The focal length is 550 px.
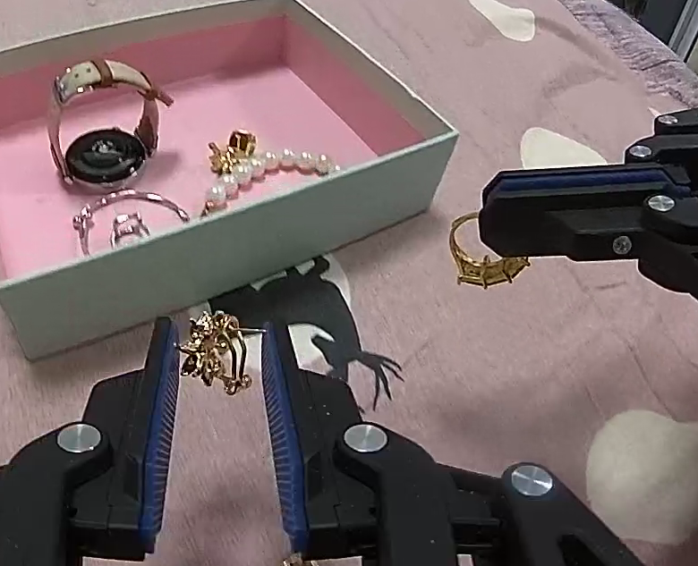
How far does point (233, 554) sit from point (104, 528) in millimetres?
102

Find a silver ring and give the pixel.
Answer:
(123, 220)

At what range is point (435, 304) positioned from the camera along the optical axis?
0.783 feet

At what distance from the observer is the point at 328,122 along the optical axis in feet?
0.985

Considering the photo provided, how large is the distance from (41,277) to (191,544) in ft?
0.316

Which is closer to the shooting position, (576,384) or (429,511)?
(429,511)

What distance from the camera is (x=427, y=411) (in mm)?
206

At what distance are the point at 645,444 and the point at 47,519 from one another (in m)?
0.225

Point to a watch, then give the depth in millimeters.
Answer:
(106, 137), 243 millimeters

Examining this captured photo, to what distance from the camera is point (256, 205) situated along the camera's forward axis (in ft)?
0.612

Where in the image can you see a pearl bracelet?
(271, 164)

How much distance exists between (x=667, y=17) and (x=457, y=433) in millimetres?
1936

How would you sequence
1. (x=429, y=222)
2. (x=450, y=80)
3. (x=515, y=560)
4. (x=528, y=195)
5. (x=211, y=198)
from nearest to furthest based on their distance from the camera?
(x=515, y=560), (x=528, y=195), (x=211, y=198), (x=429, y=222), (x=450, y=80)

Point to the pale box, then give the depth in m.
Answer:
(218, 264), 0.200 m

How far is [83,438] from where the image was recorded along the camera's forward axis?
0.076 meters

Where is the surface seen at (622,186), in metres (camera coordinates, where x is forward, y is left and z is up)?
(0.130, -0.072, 0.021)

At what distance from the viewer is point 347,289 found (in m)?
0.234

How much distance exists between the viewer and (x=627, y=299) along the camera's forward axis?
259 millimetres

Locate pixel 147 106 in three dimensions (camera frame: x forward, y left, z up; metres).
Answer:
(0.235, 0.093, 0.082)

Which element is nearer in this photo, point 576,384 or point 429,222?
point 576,384

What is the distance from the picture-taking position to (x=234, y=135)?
0.864ft
